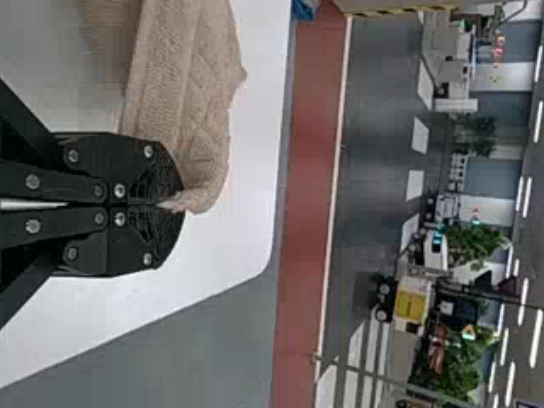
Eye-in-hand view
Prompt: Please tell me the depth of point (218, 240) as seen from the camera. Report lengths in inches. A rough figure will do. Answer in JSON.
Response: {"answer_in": 18}

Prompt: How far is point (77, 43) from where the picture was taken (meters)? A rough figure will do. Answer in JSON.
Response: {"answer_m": 0.31}

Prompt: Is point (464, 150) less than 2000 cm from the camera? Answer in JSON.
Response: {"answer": true}

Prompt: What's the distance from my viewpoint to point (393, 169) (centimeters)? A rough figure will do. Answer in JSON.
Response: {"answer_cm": 525}

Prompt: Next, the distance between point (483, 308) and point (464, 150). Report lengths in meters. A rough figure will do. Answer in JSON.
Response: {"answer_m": 5.90}

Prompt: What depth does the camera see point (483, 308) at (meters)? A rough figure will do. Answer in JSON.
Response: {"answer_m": 11.93}

